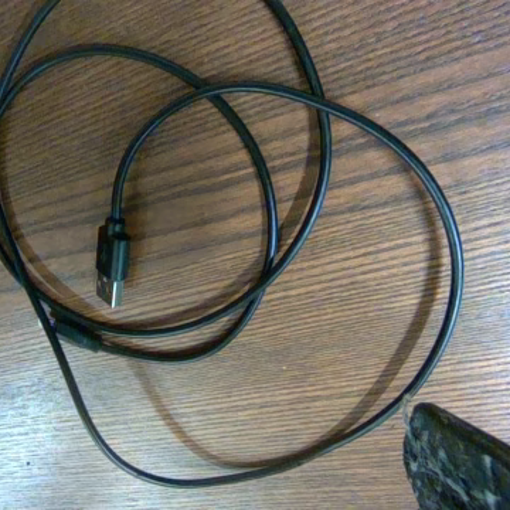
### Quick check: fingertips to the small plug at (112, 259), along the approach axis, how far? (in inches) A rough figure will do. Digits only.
3

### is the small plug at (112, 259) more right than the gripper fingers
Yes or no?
no

